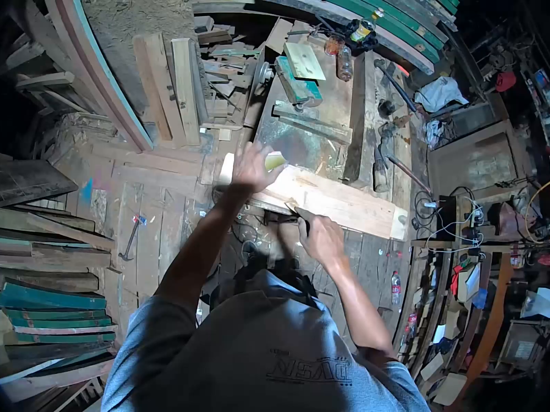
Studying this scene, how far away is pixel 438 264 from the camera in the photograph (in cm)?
143.7

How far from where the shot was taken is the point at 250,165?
504mm

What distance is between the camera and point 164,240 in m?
1.275

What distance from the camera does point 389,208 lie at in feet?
2.019

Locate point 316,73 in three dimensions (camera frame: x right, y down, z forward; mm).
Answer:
(140, -442, 596)

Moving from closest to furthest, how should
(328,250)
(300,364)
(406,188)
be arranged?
(300,364), (328,250), (406,188)

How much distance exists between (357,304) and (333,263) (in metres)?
0.101

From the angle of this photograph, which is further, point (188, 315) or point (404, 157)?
point (404, 157)

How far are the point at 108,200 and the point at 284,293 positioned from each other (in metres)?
1.413

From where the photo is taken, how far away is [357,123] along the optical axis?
62.3 cm

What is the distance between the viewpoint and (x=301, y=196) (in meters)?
0.566

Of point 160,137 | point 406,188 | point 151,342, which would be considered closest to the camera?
point 151,342

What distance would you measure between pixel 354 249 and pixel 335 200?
1052 millimetres

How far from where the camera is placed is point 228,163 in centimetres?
55.5

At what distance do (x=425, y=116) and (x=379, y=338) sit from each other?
2382 millimetres

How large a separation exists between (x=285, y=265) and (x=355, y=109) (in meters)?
1.033

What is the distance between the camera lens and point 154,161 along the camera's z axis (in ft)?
4.019

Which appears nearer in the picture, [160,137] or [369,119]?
[369,119]

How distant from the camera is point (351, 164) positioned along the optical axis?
601 mm

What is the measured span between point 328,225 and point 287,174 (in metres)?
0.192

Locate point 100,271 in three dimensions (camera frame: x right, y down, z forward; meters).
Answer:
(-1.275, 0.488, 1.099)

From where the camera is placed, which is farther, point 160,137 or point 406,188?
point 160,137

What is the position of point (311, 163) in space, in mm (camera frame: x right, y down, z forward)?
(111, -128, 628)
